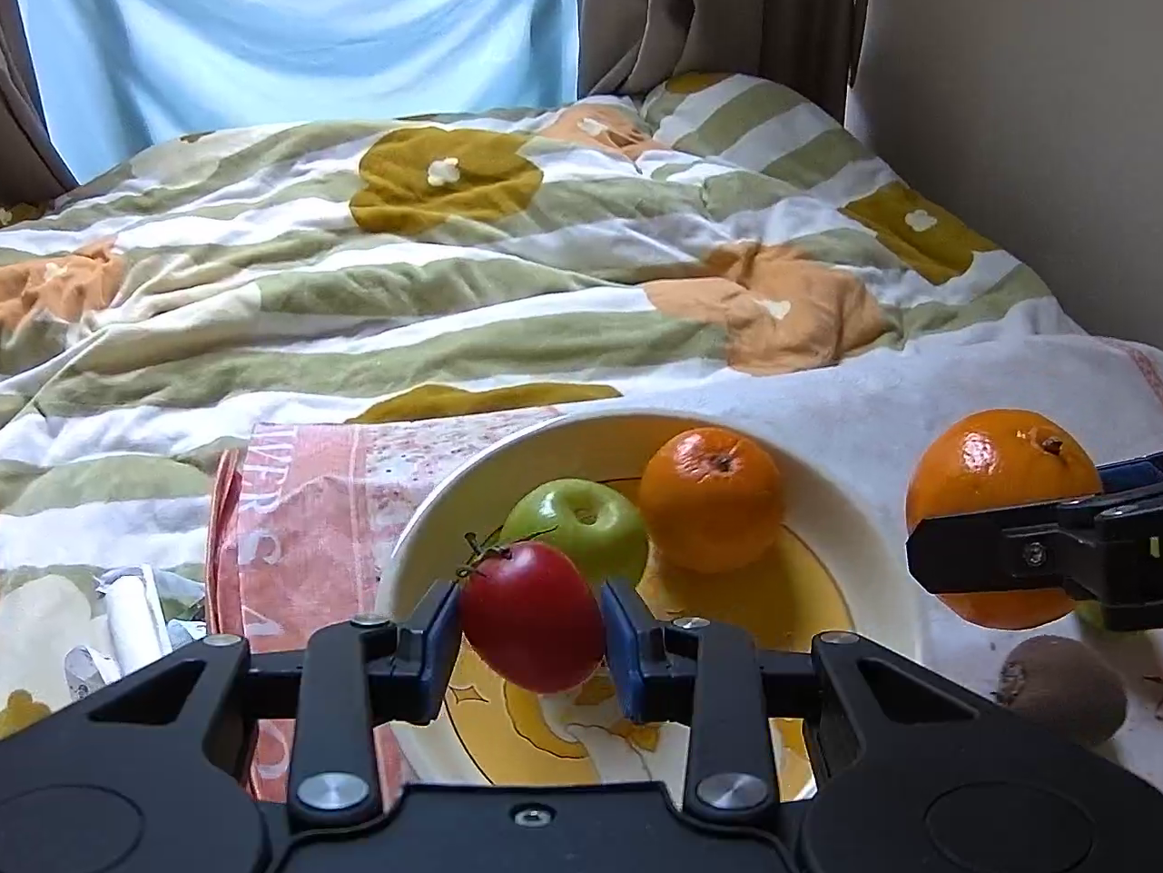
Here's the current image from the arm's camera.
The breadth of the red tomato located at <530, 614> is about 0.027 m.
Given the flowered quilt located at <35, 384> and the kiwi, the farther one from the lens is the flowered quilt.
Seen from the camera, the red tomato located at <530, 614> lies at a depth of 0.135 m.
